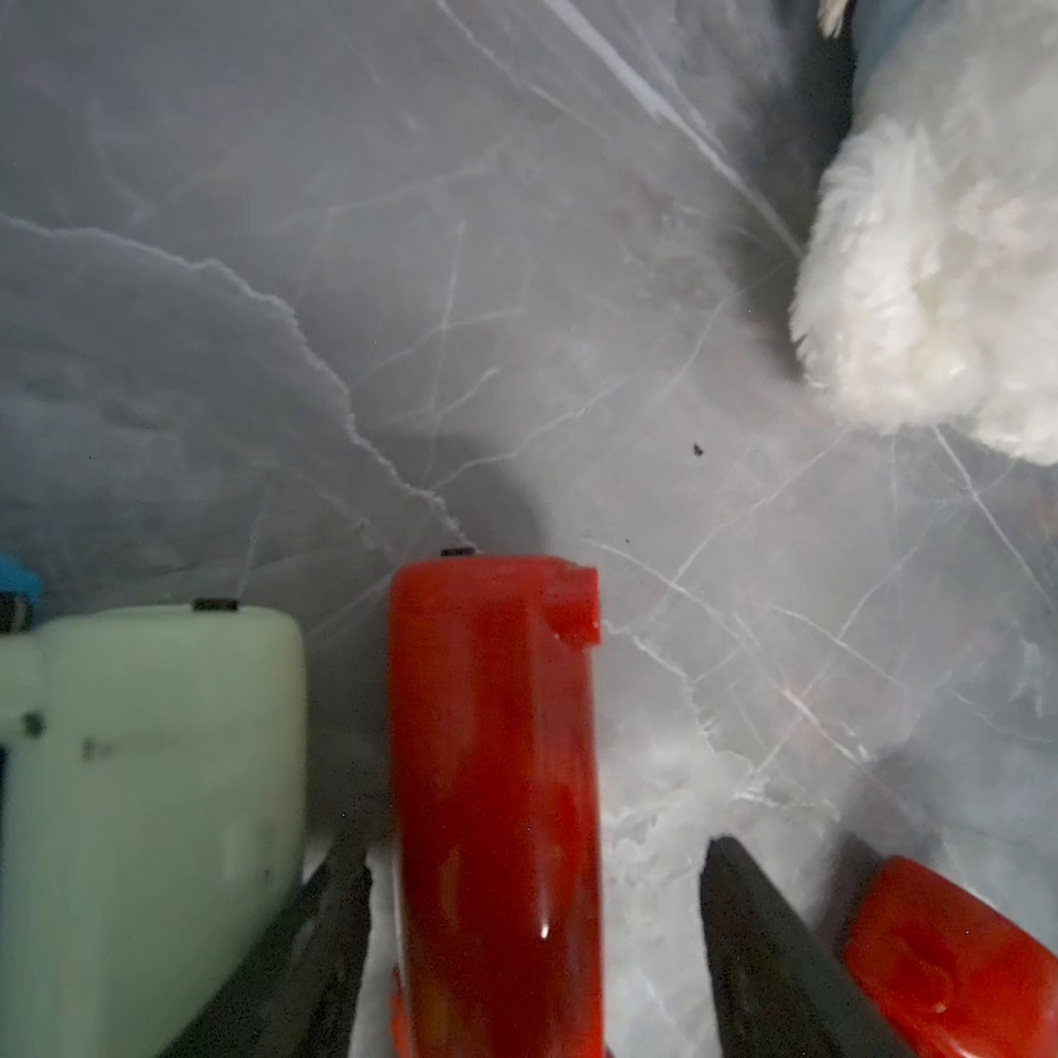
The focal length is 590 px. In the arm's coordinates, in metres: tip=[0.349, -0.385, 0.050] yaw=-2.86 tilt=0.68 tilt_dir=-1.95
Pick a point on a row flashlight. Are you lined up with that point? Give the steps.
Row flashlight: pixel (495, 733)
Going straight down, the gripper lands at: (549, 866)
Offset right in the image ~ -0.011 m
Offset up in the image ~ 0.023 m
Image right, in the arm's axes = (cos(yaw), sin(yaw)) = (cos(-2.86), sin(-2.86)) = (-0.961, -0.278)
Image up, in the arm's axes = (-sin(yaw), cos(yaw)) = (0.278, -0.961)
Move = offset right * image right + offset up * image up = -0.011 * (-0.961, -0.278) + 0.023 * (0.278, -0.961) = (0.017, -0.019) m
Target = tip + move = (0.349, -0.385) + (0.017, -0.019) = (0.366, -0.404) m
Length of the move = sqrt(0.017**2 + (-0.019)**2) = 0.025 m
Lined up (within 0.02 m)? 0.025 >= 0.02, so no
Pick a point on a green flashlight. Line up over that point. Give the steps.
Green flashlight: pixel (142, 778)
Going straight down, the gripper lands at: (549, 866)
Offset right in the image ~ -0.055 m
Offset up in the image ~ 0.023 m
Image right, in the arm's axes = (cos(yaw), sin(yaw)) = (cos(-2.86), sin(-2.86)) = (-0.961, -0.278)
Image up, in the arm's axes = (-sin(yaw), cos(yaw)) = (0.278, -0.961)
Move = offset right * image right + offset up * image up = -0.055 * (-0.961, -0.278) + 0.023 * (0.278, -0.961) = (0.059, -0.007) m
Target = tip + move = (0.349, -0.385) + (0.059, -0.007) = (0.408, -0.392) m
Length of the move = sqrt(0.059**2 + (-0.007)**2) = 0.059 m
Lined up before moving (within 0.02 m)? 0.059 >= 0.02, so no
